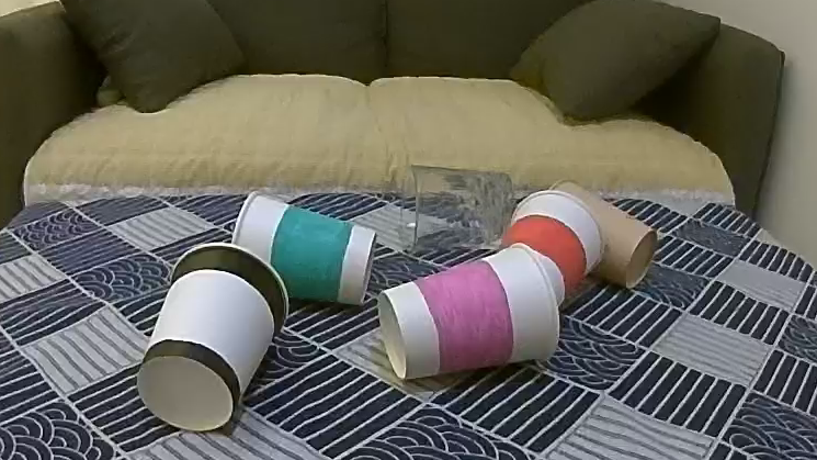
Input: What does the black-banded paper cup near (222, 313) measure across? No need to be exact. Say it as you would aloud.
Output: six centimetres
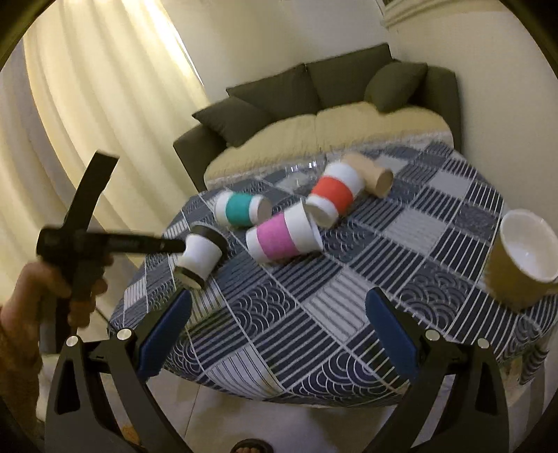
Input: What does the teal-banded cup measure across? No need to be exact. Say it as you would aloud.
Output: six centimetres
